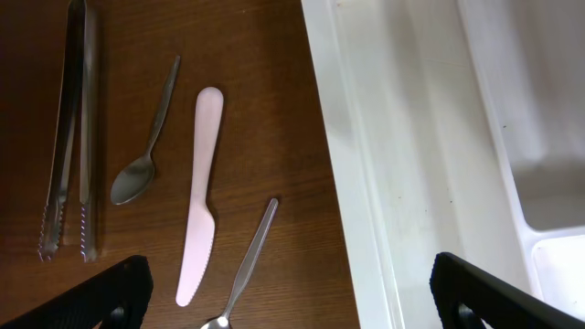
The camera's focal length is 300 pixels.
With 12 o'clock as straight ahead, which is closer to the direction of the spoon handle at pixel (169, 83) for a viewer in front of the camera looking back at it: 9 o'clock or 3 o'clock? 3 o'clock.
Were the spoon handle at pixel (169, 83) exchanged with an item placed at the very middle of the picture, in which direction, left or right, would the spoon handle at pixel (169, 83) be carried? Right.
